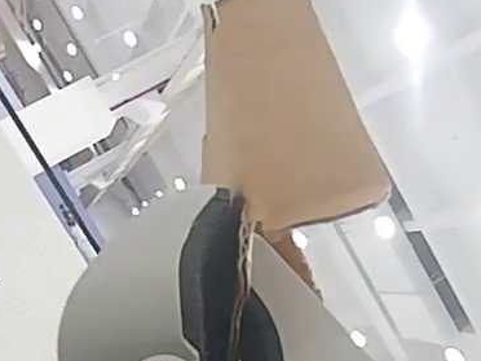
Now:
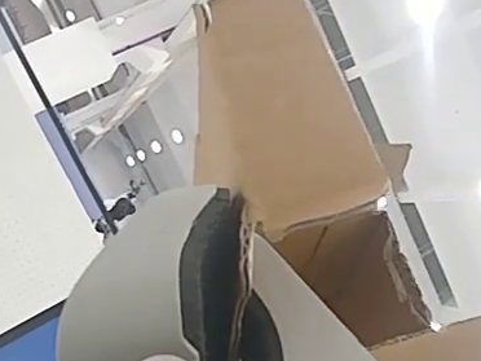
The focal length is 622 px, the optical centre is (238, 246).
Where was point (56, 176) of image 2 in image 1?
[59, 235]
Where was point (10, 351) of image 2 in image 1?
out of view
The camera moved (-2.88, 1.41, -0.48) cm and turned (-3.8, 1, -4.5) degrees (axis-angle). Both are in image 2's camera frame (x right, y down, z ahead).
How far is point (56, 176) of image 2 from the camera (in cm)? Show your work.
Match in image 1: (59, 235)
Lens distortion: small
With the camera's turn undone = (59, 235) rotated by (3.8, -1, 4.5) degrees = (49, 179)
Shift in x = 49 - 56 = -7 px, too small to triangulate
Estimated depth: about 300.0 cm
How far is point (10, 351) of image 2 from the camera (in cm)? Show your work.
Match in image 1: out of view, so can't triangulate
Estimated depth: about 300.9 cm
